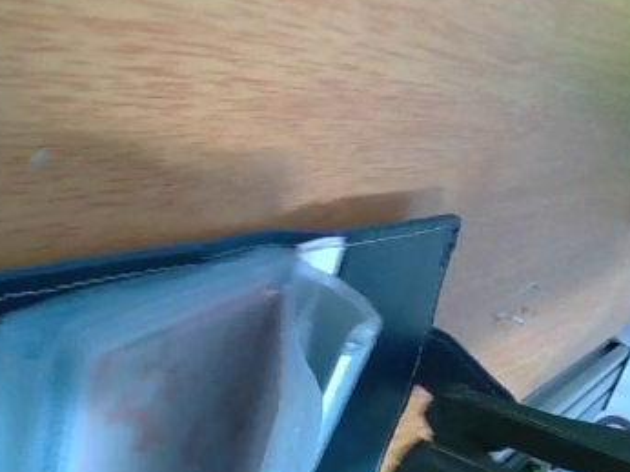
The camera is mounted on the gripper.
What's the range from the camera to the cards at (137, 407)?
Answer: 114 mm
What's the range from the camera to the surface at (130, 195)?
Answer: 120 mm
What's the range from the camera to the surface at (304, 183)?
Answer: 159 mm
